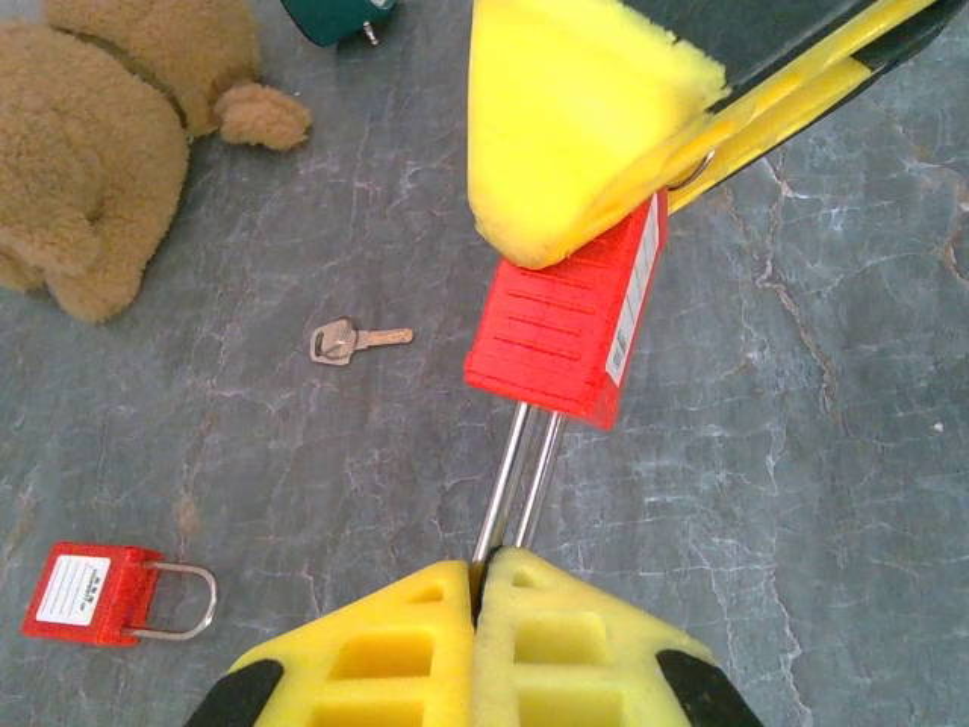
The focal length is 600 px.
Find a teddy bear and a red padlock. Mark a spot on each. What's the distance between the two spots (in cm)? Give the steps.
Teddy bear: at (112, 84), depth ≈ 31.6 cm
Red padlock: at (96, 589), depth ≈ 24.8 cm
Difference across the image ≈ 24.7 cm
Depth difference = 31.6 - 24.8 = 6.8 cm
Total distance = √(difference across the image² + depth difference²) = √(24.7² + 6.8²) = 25.6 cm
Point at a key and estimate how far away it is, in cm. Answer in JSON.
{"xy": [335, 341], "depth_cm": 29.1}
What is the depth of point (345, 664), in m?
0.064
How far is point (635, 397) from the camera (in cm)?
24.0
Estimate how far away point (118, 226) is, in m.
0.329
